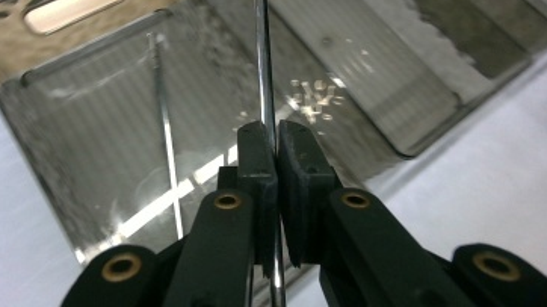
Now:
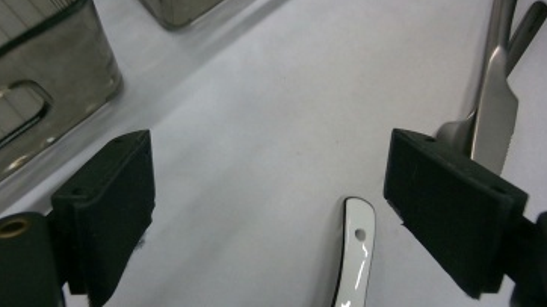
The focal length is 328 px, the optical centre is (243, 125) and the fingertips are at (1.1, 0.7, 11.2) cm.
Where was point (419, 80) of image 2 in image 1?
[530, 235]
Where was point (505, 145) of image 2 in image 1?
out of view
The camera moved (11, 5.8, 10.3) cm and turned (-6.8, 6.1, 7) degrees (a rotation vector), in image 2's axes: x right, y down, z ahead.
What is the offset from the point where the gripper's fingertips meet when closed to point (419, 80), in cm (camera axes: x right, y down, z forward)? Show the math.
Match in image 1: (530, 235)
Lens distortion: small
Corrected for the turn = (530, 235) rotated by (6.8, -6.1, -7) degrees = (475, 157)
Parallax in y = 157 - 80 = 77 px
Pixels from centre = 157 - 125 = 32 px
Depth = (focal length · move down - pixels from centre · move ahead) / parallax = (328 · 5.8 - 32 · 10.3) / 77 = (1902.4 - 329.6) / 77 = 1572.8 / 77 = 20.4 cm
Right of the camera = (x - centre x) · depth / focal length = (419 - 243) · 20.4 / 328 = 10.9 cm
Down from the camera = (y - centre y) · depth / focal length = (80 - 125) · 20.4 / 328 = -2.8 cm
From the fingertips = (right, down, depth) - fingertips = (10.9, -2.8, 20.4) - (1.1, 0.7, 11.2) = (9.8, -3.5, 9.2) cm
Between the fingers? no
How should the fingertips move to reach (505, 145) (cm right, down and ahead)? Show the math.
Match in image 1: out of view, so can't triangulate
Estimated depth ≈ 18.5 cm
Right of the camera ≈ 15.0 cm
Down from the camera ≈ 1.2 cm
From the fingertips = (right, down, depth) - fingertips = (15.0, 1.2, 18.5) - (1.1, 0.7, 11.2) = (13.9, 0.5, 7.3) cm
Between the fingers? no
